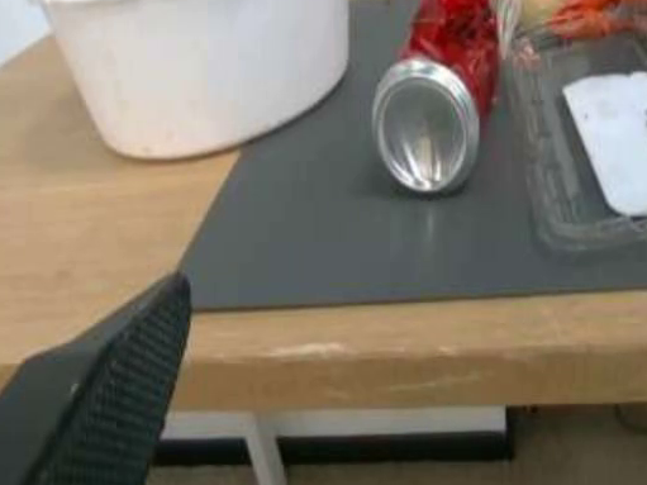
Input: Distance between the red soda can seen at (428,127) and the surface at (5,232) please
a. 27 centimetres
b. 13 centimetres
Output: a
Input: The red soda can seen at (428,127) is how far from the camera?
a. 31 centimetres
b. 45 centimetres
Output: a
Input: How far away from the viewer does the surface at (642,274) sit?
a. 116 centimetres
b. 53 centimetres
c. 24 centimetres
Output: c
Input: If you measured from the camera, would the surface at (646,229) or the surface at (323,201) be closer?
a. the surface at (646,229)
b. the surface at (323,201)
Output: a
